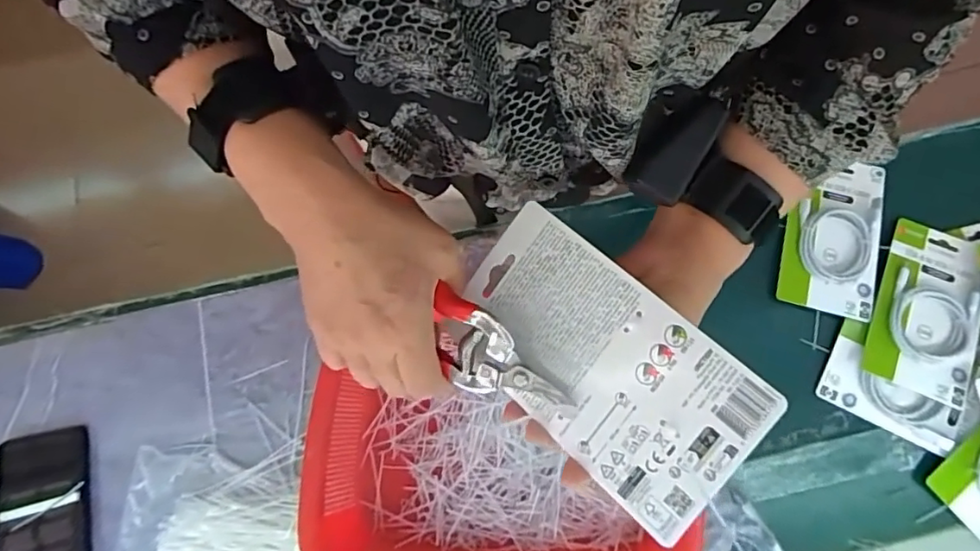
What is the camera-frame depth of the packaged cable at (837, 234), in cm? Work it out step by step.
Edge pixels: (856, 164), (834, 315)
Real span across the line of sight ~ 16.6 cm
Span in pixels = sqrt((856 - 834)**2 + (315 - 164)**2) = 153 px
Focal length ~ 560 px
Distance from the camera = focal length * real span / span in pixels = 560 * 16.6 / 153 = 60.8 cm
